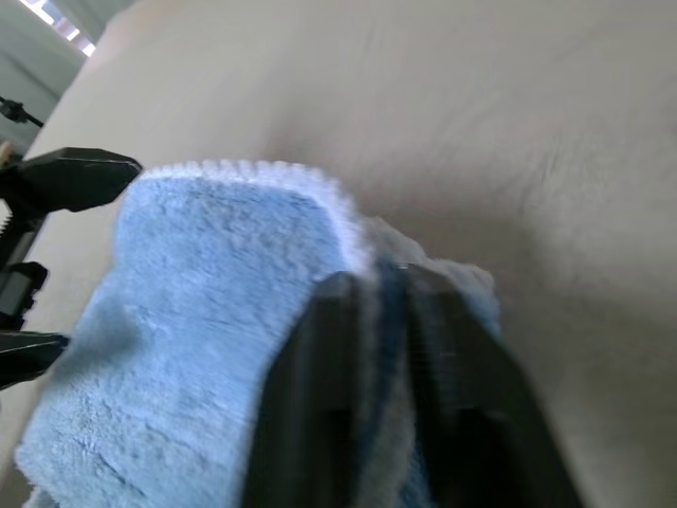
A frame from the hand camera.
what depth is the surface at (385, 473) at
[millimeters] I'd say 81 millimeters.
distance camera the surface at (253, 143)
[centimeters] Looks like 25.4 centimeters.
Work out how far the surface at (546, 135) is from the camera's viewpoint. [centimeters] Roughly 14.2 centimeters from the viewpoint.
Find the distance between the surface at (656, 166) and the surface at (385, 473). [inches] 4.4 inches or so.
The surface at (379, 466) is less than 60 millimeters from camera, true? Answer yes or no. no
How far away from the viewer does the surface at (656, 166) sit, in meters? I'd estimate 0.117 meters.
